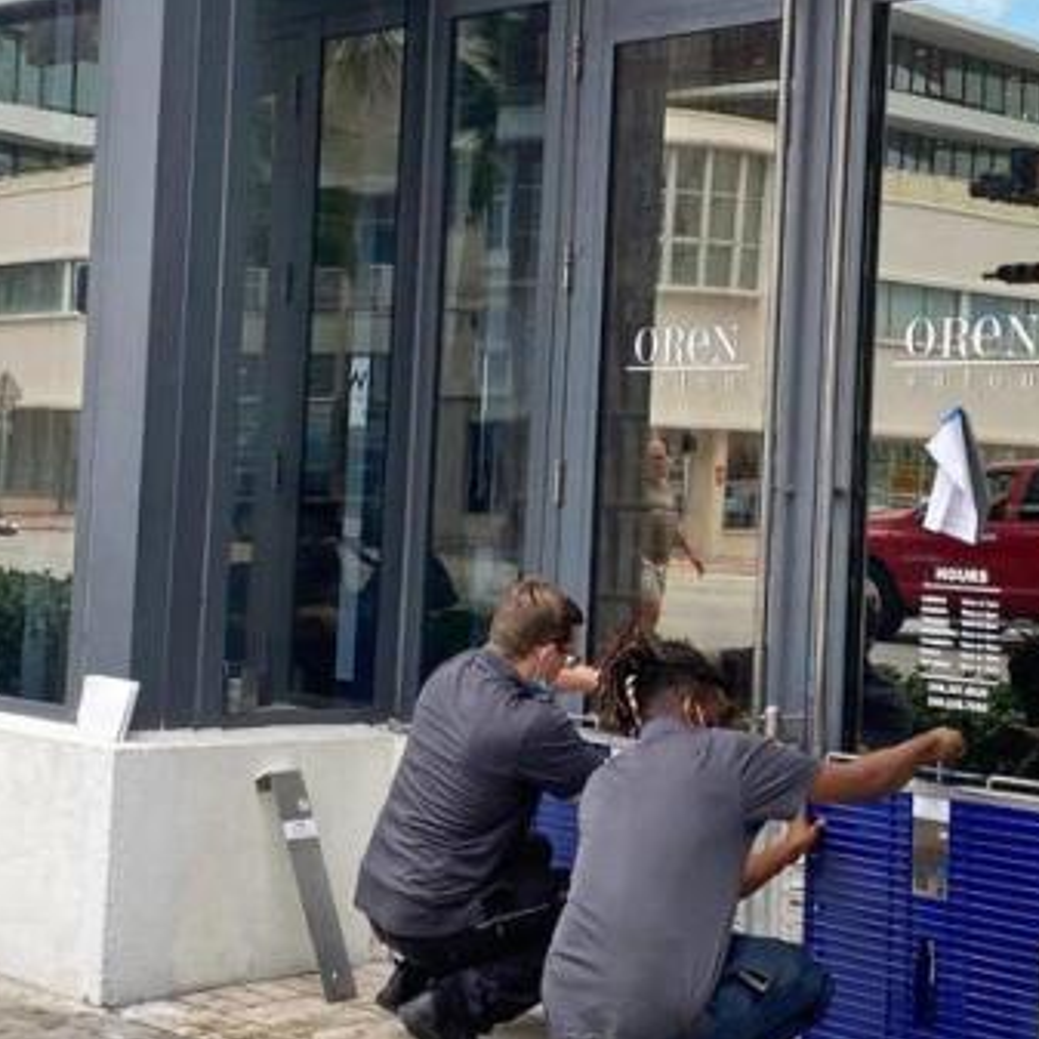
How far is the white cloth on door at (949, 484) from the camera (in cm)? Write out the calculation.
Edges: (958, 407), (951, 539)
True size ≈ 34.6 cm
Apparent size = √((958 - 951)² + (539 - 407)²) = 132 px
Focal length ≈ 2340 px
Depth = focal length × true size / apparent size = 2340 × 34.6 / 132 = 613.4 cm
